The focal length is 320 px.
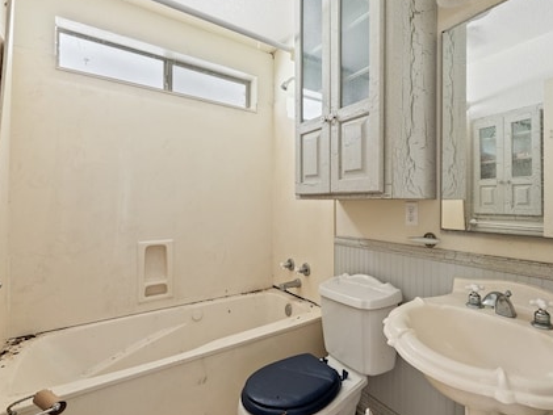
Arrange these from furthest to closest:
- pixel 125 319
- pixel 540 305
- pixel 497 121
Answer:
pixel 125 319 → pixel 497 121 → pixel 540 305

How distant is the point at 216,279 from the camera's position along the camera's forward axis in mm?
2497

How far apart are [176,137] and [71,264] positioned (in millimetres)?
981

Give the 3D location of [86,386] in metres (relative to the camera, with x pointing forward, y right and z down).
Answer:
(1.41, -0.71, 0.69)

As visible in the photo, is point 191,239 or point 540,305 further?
point 191,239

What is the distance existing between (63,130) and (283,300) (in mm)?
1720

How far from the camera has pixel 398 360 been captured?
156 centimetres

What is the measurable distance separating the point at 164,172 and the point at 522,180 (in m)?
2.07

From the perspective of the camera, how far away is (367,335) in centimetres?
142

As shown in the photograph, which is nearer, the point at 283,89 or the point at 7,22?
the point at 7,22

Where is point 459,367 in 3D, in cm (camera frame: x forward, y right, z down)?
(72, 44, 38)

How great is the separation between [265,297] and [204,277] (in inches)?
19.0

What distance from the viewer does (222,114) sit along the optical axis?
248cm

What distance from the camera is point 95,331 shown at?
6.98 feet

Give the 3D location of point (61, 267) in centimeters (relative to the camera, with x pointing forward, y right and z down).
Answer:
(208, -119, 33)

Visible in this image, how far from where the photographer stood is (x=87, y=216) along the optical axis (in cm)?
214

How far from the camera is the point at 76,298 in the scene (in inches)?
83.5

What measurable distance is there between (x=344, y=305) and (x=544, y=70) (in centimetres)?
125

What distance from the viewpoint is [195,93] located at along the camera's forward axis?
95.9 inches

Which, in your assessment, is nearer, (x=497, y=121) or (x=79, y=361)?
(x=497, y=121)

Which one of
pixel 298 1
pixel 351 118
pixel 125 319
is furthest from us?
pixel 125 319

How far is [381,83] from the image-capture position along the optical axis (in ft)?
4.16

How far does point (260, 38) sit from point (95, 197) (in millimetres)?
1391
